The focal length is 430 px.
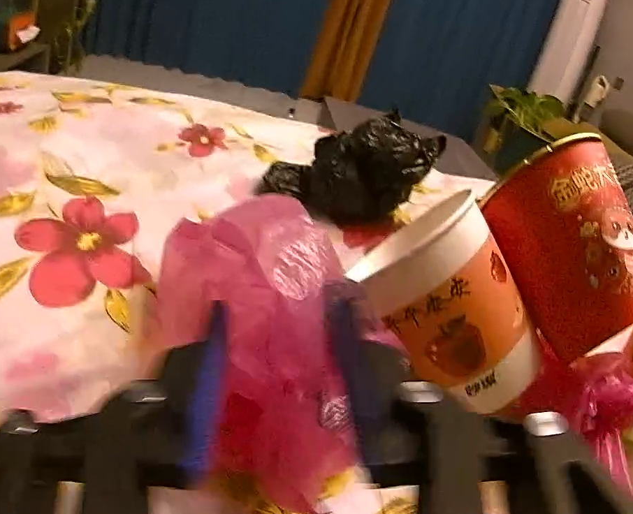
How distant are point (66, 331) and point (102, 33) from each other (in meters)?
2.977

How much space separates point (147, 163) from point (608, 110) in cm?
307.4

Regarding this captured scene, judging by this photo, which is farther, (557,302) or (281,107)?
(281,107)

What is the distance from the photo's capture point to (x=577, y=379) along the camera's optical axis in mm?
145

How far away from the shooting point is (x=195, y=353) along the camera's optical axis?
0.091m

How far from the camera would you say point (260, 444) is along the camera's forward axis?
0.110m

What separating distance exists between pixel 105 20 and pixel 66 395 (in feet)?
9.815

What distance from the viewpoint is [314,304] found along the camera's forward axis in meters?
0.109

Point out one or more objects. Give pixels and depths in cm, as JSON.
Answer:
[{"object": "crumpled pink plastic bag", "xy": [267, 295], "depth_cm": 10.8}]

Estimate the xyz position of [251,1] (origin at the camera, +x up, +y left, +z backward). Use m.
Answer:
(1.627, 0.398, -2.342)

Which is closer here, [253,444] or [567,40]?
[253,444]

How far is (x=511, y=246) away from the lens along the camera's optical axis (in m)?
0.169

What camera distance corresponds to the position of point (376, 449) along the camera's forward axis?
0.072 metres

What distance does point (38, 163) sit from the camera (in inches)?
8.16

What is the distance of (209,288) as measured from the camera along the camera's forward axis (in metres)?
0.115

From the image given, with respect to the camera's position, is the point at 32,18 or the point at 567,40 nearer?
the point at 32,18

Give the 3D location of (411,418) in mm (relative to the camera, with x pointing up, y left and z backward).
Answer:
(-31, -18, -77)

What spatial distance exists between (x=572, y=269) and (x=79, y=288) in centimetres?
20.2
